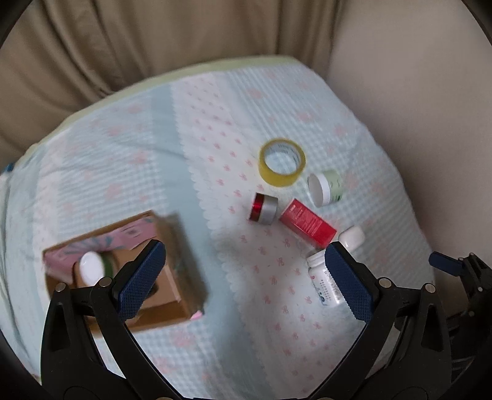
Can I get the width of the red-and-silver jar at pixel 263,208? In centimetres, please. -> 4.4
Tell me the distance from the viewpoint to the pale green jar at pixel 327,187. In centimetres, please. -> 32.3
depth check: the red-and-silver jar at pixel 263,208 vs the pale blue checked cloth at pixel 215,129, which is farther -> pale blue checked cloth
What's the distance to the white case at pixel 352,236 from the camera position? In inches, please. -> 13.2
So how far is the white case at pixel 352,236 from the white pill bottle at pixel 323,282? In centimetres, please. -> 11.8
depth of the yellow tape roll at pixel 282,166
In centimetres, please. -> 41.1
